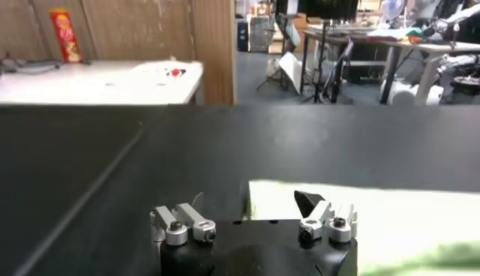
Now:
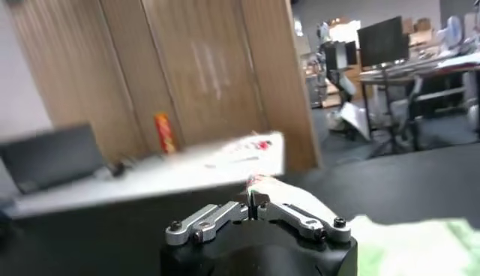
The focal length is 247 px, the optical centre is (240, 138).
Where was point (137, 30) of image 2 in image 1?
out of view
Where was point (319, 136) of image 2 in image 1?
[256, 81]
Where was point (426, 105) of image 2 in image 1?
[354, 71]
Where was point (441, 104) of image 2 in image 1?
[365, 73]
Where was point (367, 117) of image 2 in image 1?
[303, 71]
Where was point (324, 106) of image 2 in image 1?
[269, 52]
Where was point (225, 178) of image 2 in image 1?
[120, 99]
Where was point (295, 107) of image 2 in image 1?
[221, 40]
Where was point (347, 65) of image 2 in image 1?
[296, 12]
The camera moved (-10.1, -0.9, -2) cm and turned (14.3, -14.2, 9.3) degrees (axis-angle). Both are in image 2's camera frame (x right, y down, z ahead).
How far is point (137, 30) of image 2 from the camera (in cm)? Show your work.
In image 1: out of view, so can't triangulate
Depth by eye ≈ 142.8 cm
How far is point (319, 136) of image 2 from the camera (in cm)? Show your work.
In image 1: (256, 81)
Lens distortion: small
Corrected for the turn = (256, 81) rotated by (-14.3, 14.2, -9.3) degrees = (314, 136)
Shift in x = 314 − 319 = -5 px, too small to triangulate
Depth by eye ≈ 377.5 cm
